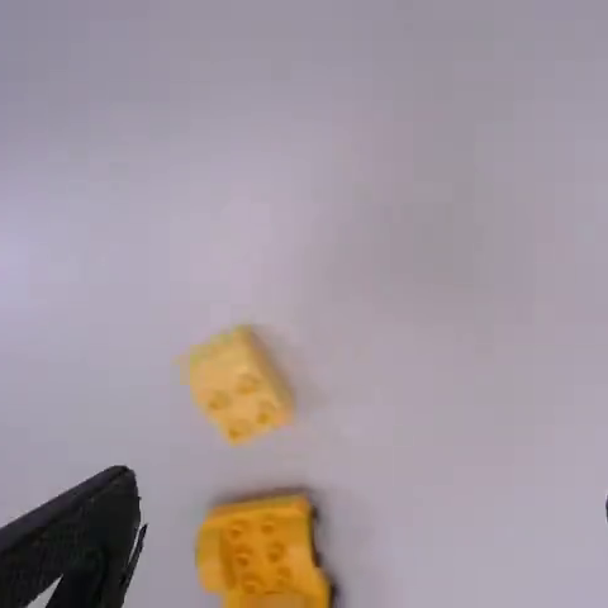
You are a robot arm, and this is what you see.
Does the studded yellow block measure less than 8 cm from side to side? Return a boolean.
True

I need the actual distance from the car assembly at (266, 552) to the studded yellow block at (240, 384), not the on-screen one. Answer in centimetres.
8.6 cm.

Can you tell how far the studded yellow block is from the camera? Answer in centimetres.
22.6 cm.

What depth would a depth sensor at the camera report for the car assembly? Answer in centimetres.
24.1 cm.

